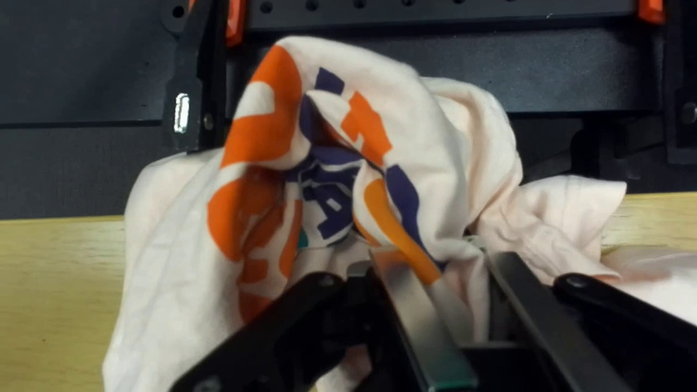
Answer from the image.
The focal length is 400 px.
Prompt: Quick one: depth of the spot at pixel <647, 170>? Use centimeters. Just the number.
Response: 18.8

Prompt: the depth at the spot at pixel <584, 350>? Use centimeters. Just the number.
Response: 8.0

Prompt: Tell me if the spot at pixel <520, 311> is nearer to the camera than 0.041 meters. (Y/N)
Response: N

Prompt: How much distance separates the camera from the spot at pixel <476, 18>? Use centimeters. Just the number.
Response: 19.1

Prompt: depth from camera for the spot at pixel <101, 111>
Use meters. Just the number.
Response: 0.247

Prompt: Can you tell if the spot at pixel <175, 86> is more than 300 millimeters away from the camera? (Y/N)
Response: N

